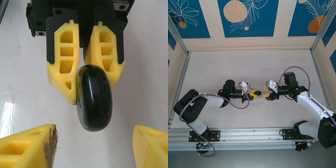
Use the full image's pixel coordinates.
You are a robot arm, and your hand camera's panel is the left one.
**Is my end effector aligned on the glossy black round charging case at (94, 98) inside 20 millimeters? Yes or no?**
Yes.

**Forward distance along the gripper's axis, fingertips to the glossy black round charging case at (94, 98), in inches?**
0.8 inches.

